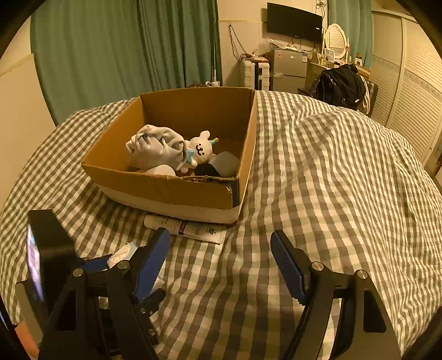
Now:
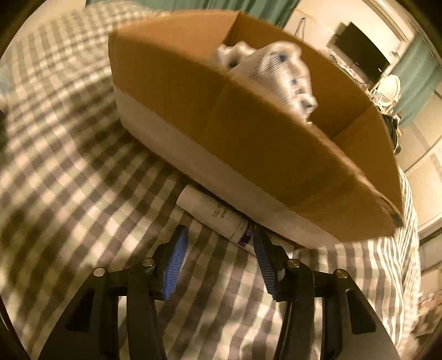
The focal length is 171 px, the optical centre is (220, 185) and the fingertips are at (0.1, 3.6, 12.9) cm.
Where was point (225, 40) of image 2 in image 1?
[144, 117]
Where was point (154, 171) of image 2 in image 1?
[133, 214]
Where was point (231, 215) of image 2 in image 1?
[170, 220]
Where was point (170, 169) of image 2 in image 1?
[141, 211]
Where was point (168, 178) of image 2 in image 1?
[141, 215]
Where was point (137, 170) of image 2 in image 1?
[125, 217]
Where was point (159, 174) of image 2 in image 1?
[136, 215]
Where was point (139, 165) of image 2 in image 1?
[125, 215]
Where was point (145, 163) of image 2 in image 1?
[128, 213]
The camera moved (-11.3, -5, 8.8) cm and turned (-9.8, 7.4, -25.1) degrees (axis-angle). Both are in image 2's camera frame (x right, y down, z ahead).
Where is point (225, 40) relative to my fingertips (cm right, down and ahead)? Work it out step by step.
Match in image 1: (144, 117)
Lens distortion: too large to triangulate
Depth by eye ≈ 16.2 cm
Right of the camera ≈ 0.6 cm
Down from the camera ≈ -18.8 cm
From the fingertips = (right, down, depth) - fingertips = (0.6, -18.8, 16.2) - (0.1, 3.6, 12.9) = (0.5, -22.4, 3.3) cm
Between the fingers? no
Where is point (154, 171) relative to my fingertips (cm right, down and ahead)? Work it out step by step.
Match in image 1: (133, 214)
Lens distortion: too large to triangulate
Depth by eye ≈ 13.9 cm
Right of the camera ≈ -5.7 cm
Down from the camera ≈ -1.2 cm
From the fingertips = (right, down, depth) - fingertips = (-5.7, -1.2, 13.9) - (0.1, 3.6, 12.9) = (-5.8, -4.8, 1.0) cm
Between the fingers? no
